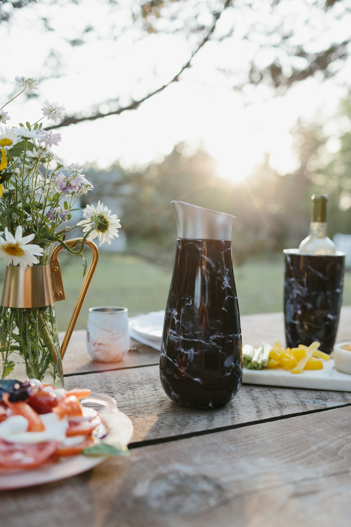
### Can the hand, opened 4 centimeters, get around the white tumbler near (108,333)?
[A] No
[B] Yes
A

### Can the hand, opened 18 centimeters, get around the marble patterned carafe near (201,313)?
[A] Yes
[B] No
A

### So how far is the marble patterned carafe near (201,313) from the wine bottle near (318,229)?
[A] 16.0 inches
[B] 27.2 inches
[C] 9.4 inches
A

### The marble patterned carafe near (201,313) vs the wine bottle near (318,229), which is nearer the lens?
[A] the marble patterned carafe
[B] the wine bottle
A

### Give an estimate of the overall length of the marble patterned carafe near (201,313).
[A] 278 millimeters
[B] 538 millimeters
A

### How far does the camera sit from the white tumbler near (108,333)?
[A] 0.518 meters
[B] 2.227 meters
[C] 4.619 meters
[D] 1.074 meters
D

